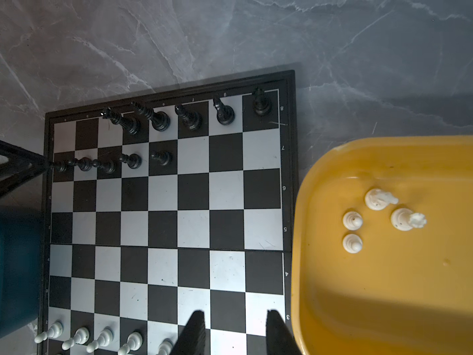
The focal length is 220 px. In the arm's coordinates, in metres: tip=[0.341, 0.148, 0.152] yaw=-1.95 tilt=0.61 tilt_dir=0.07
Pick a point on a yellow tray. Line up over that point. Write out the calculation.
Yellow tray: at (441, 312)
Going straight down, the gripper lands at: (269, 261)
Offset right in the picture: about 0.138 m
Offset up in the picture: about -0.035 m
Picture right, in the arm's axes = (cos(yaw), sin(yaw)) = (cos(-1.95), sin(-1.95)) = (-0.370, -0.929)
Picture up, in the arm's axes = (-sin(yaw), cos(yaw)) = (0.929, -0.370)
Move = offset right * picture right + offset up * picture up = 0.138 * (-0.370, -0.929) + (-0.035) * (0.929, -0.370) = (-0.084, -0.115) m
Target = tip + move = (0.341, 0.148) + (-0.084, -0.115) = (0.257, 0.033) m
Length of the move = sqrt((-0.084)^2 + (-0.115)^2) = 0.142 m
Lined up before moving (within 0.02 m)? 0.142 >= 0.02, so no
